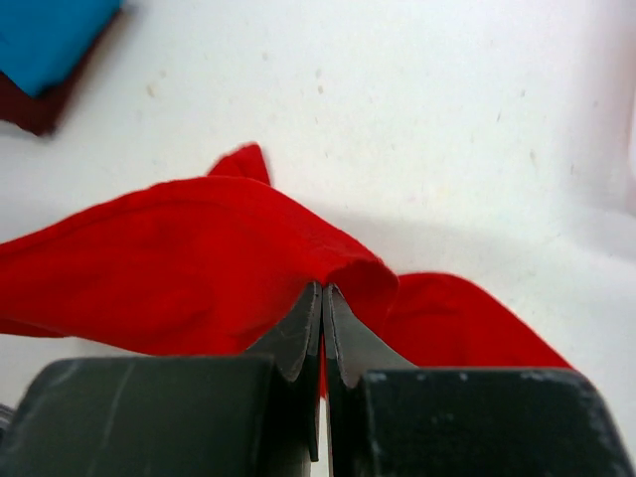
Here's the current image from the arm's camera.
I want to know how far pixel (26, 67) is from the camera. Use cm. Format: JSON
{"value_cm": 55.0}
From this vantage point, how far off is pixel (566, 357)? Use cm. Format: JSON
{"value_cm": 35.9}
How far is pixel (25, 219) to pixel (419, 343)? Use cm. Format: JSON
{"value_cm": 56.8}
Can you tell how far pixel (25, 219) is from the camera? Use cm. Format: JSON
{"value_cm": 55.5}
